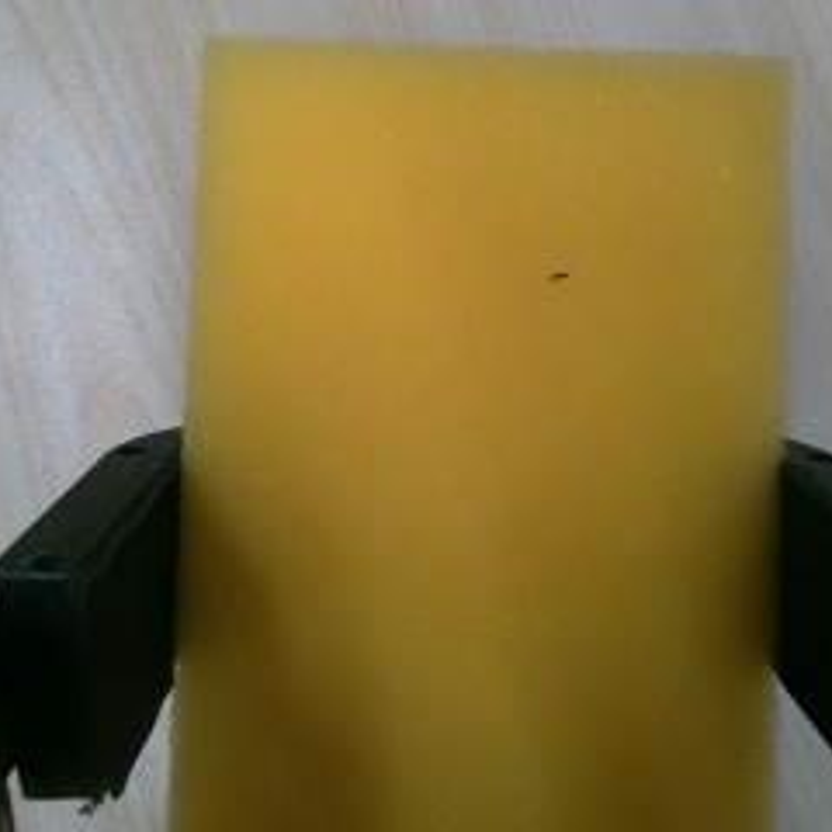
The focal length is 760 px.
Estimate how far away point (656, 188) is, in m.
0.073
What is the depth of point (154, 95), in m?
0.120
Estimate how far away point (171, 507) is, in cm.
7.8
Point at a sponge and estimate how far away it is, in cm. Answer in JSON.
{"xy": [487, 431], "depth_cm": 7.3}
